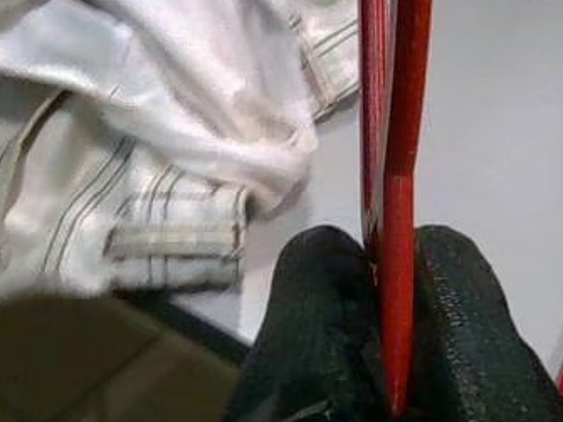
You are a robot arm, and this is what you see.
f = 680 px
Q1. Depth estimate for the spot at pixel (231, 219), please.
A1. about 26.1 centimeters

Q2. Give me the depth of the spot at pixel (138, 162).
A2. about 29.0 centimeters

Q3. Determine whether the spot at pixel (79, 64) is positioned at a distance of less than 40 centimeters from the camera.
A3. yes

Q4. Is the spot at pixel (237, 303) less than 59 centimeters out from the lens?
A4. yes

